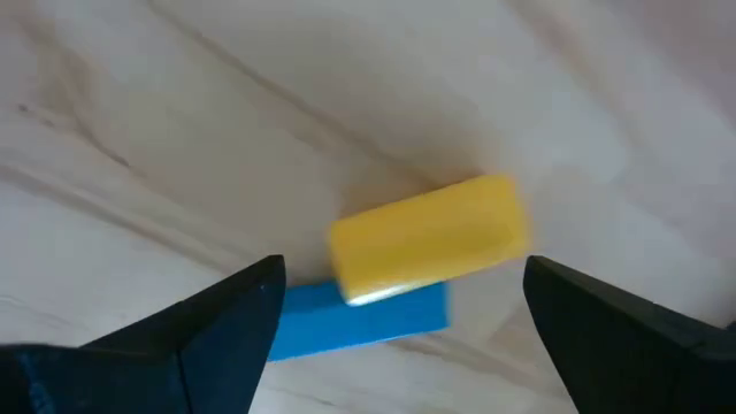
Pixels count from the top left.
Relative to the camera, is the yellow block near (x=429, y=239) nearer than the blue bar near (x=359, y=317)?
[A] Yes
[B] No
A

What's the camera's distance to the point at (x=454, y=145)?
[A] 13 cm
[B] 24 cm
A

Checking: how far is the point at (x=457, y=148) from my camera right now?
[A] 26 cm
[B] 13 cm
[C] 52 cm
B

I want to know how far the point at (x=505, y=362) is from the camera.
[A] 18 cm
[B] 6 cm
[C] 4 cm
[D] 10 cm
A

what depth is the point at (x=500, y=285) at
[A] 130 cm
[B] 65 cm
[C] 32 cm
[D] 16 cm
D

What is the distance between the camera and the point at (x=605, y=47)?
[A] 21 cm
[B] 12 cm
B

